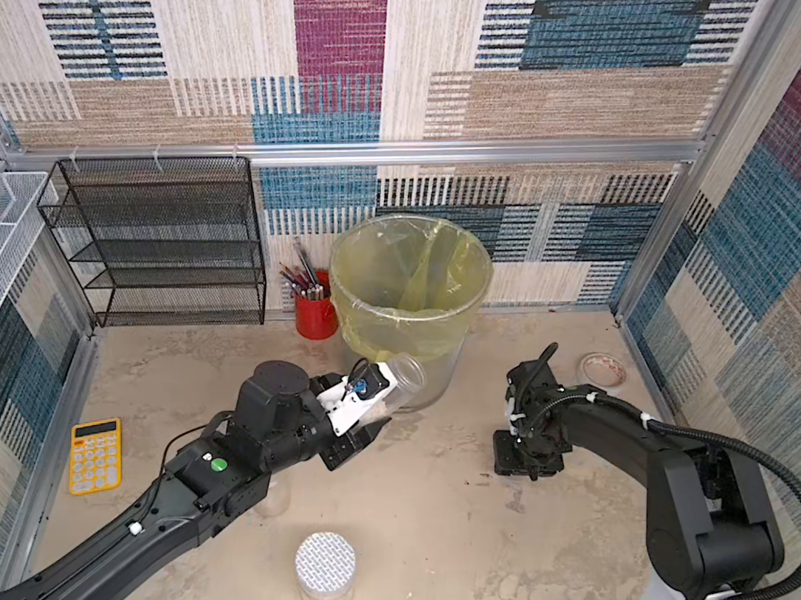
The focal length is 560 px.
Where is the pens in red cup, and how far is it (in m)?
(311, 287), 1.045 m
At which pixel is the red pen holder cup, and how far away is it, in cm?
(317, 322), 117.8 cm
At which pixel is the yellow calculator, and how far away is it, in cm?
(97, 448), 100.9 cm
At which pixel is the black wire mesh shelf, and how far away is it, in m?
(150, 241), 1.123 m
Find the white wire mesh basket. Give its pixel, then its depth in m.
(11, 211), 0.934 m
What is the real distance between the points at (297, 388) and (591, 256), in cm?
88.3
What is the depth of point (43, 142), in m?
0.95
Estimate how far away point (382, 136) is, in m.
0.96
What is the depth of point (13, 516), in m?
0.99
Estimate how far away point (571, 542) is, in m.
0.91
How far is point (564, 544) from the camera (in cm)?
90.7
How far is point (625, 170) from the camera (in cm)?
101.7
